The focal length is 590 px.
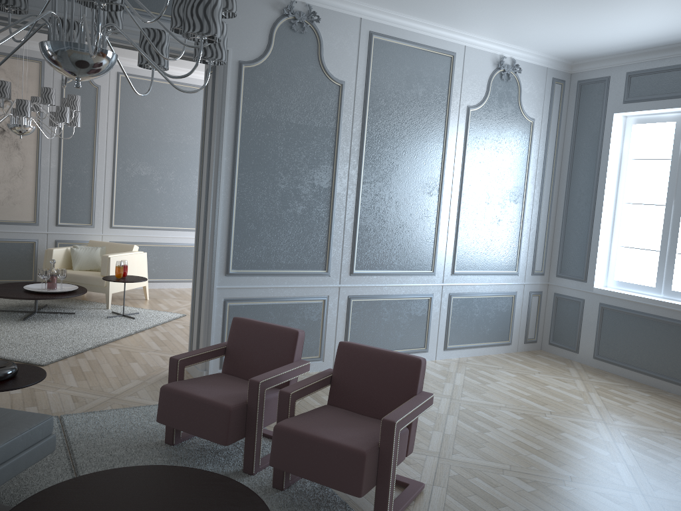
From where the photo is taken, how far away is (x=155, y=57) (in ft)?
7.45

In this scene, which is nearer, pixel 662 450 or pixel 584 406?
pixel 662 450

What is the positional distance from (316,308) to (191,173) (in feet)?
12.4

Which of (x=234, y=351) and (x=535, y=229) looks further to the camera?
(x=535, y=229)

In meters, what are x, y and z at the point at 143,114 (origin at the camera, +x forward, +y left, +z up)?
(7.12, 2.37, 1.57)

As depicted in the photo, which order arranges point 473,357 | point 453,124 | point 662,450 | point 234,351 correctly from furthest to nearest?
point 473,357
point 453,124
point 662,450
point 234,351

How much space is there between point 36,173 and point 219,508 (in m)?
5.72

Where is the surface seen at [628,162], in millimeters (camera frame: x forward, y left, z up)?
(5226, -2555, 731)

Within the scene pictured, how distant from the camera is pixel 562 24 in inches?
173

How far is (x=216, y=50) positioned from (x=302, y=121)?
214 cm

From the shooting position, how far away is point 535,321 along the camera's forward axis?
570cm

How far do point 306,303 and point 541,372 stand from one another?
2.13m

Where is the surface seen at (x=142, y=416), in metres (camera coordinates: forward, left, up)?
(3.36, 1.13, -0.97)

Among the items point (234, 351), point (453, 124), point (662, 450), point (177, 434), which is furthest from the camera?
point (453, 124)

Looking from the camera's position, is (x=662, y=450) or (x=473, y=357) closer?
(x=662, y=450)

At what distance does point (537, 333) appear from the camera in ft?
18.7

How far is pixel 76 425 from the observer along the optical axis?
317 cm

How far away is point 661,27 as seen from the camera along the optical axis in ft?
14.1

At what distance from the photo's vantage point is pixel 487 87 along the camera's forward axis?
16.6ft

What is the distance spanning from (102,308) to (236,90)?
3.20 m

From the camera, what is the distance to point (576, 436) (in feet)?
11.8

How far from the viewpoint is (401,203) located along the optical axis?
15.5 feet

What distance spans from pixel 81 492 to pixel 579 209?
15.6 ft
